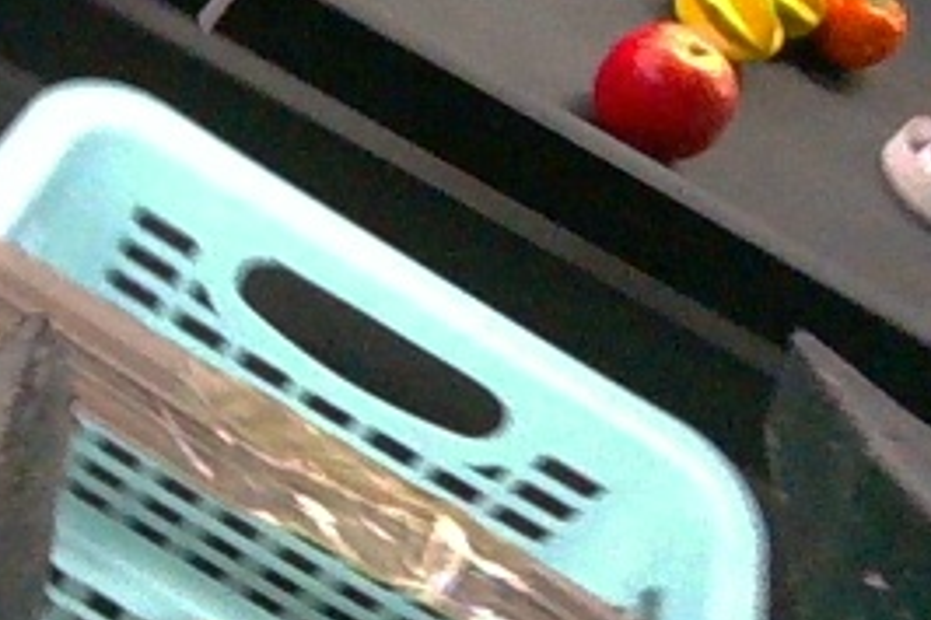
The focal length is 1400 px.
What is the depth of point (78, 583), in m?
0.564
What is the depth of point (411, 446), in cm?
52.0
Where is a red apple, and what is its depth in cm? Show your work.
Location: (666, 96)
Edges: (607, 53), (726, 127)
Size in the image = √((726 - 607)² + (127 - 53)²) = 140 px
Real size ≈ 9.7 cm
Depth = focal length × real size / size in the image = 1400 × 9.7 / 140 = 97.0 cm
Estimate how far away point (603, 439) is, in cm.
49.6
